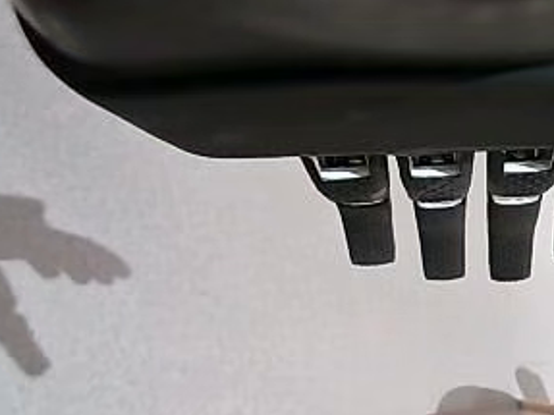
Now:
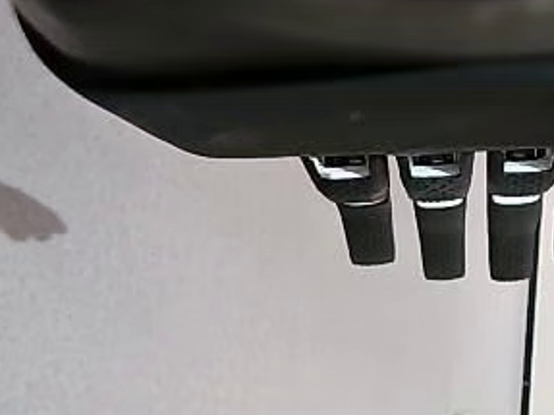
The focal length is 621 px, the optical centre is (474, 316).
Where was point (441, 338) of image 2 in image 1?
[497, 287]
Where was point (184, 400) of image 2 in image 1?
[247, 360]
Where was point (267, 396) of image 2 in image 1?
[330, 353]
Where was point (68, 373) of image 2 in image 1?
[128, 337]
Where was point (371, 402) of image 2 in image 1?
[435, 356]
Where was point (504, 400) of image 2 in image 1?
out of view
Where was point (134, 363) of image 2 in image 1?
[193, 324]
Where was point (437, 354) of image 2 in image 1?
[495, 303]
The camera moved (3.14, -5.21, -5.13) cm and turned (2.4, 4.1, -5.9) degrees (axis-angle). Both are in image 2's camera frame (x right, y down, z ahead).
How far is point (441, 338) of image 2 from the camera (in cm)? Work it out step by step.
Match in image 1: (497, 287)
Lens distortion: small
Corrected for the turn = (497, 287) rotated by (-2.4, -4.1, 5.9) degrees = (454, 313)
Shift in y = 313 − 338 = -25 px
Pixels from centre = 313 − 316 = -3 px
Depth = (focal length × move down − pixels from centre × move ahead) / shift = (621 × (-5.21) − (-3) × (-5.13)) / (-25) = (-3235.41 − 15.39) / (-25) = -3250.8 / (-25) = 130.0 cm
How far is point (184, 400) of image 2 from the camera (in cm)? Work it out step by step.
Match in image 1: (247, 360)
Lens distortion: small
Corrected for the turn = (247, 360) rotated by (-2.4, -4.1, 5.9) degrees = (190, 361)
Shift in y = 361 − 400 = -39 px
Pixels from centre = 361 − 316 = 45 px
Depth = (focal length × move down − pixels from centre × move ahead) / shift = (621 × (-5.21) − 45 × (-5.13)) / (-39) = (-3235.41 − (-230.85)) / (-39) = -3004.56 / (-39) = 77.0 cm
